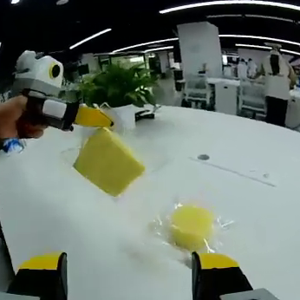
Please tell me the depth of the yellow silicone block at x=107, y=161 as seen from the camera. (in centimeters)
about 25.6 centimeters

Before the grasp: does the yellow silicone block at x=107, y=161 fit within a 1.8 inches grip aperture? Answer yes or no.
no

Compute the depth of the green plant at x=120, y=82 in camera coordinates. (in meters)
about 0.726 meters

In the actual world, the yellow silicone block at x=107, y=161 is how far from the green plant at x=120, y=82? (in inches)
about 23.9 inches

